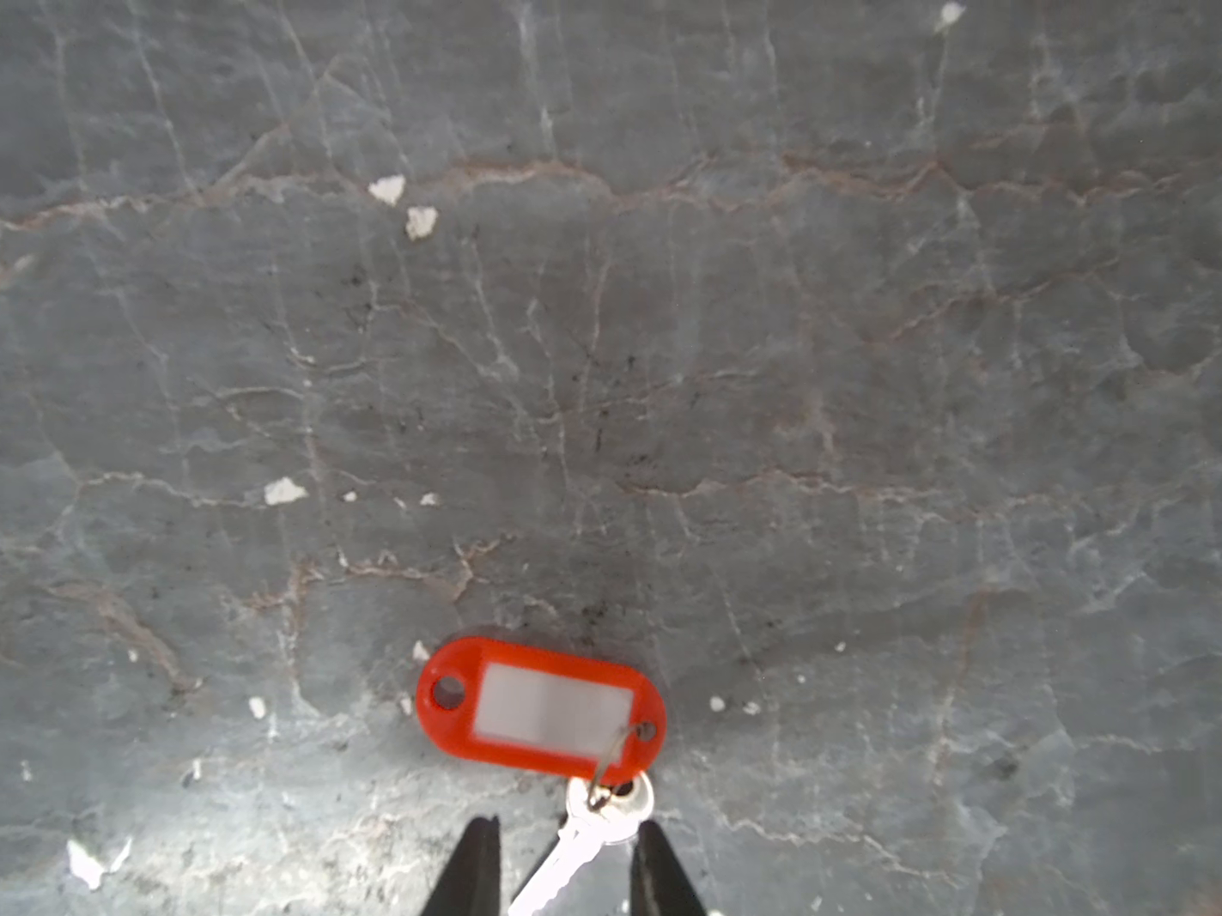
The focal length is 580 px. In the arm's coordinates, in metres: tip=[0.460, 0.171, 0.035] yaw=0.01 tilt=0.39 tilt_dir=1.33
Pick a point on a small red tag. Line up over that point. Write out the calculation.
Small red tag: pixel (540, 709)
Spot straight below the gripper: (549, 778)
Offset right in the image ≈ -0.002 m
Offset up in the image ≈ 0.013 m
Image right, in the arm's axes = (cos(yaw), sin(yaw)) = (cos(0.01), sin(0.01)) = (1.000, 0.010)
Image up, in the arm's axes = (-sin(yaw), cos(yaw)) = (-0.010, 1.000)
Move = offset right × image right + offset up × image up = -0.002 × (1.000, 0.010) + 0.013 × (-0.010, 1.000) = (-0.002, 0.013) m
New position = tip + move = (0.460, 0.171) + (-0.002, 0.013) = (0.458, 0.184) m
Distance to move = √((-0.002)² + 0.013²) = 0.013 m
Lined up already (within 0.02 m)? 0.013 < 0.02, so yes
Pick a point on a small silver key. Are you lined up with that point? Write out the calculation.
Small silver key: pixel (573, 857)
Spot straight below the gripper: (549, 778)
Offset right in the image ≈ 0.005 m
Offset up in the image ≈ -0.017 m
Image right, in the arm's axes = (cos(yaw), sin(yaw)) = (cos(0.01), sin(0.01)) = (1.000, 0.010)
Image up, in the arm's axes = (-sin(yaw), cos(yaw)) = (-0.010, 1.000)
Move = offset right × image right + offset up × image up = 0.005 × (1.000, 0.010) + (-0.017) × (-0.010, 1.000) = (0.005, -0.017) m
New position = tip + move = (0.460, 0.171) + (0.005, -0.017) = (0.465, 0.154) m
Distance to move = √(0.005² + (-0.017)²) = 0.018 m
Lined up (within 0.02 m)? 0.018 < 0.02, so yes
